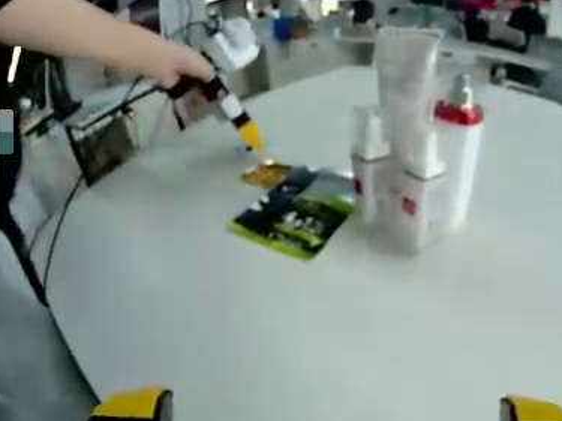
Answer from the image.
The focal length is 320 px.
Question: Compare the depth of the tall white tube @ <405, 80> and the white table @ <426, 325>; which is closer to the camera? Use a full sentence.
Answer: Of the tall white tube @ <405, 80> and the white table @ <426, 325>, the one in front from the camera's view is the white table.

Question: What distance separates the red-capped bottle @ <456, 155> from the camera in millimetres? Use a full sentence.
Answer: The camera sees the red-capped bottle @ <456, 155> at a depth of 227 mm.

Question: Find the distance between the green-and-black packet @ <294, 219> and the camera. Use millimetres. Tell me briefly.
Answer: The camera depth at the green-and-black packet @ <294, 219> is 335 mm.

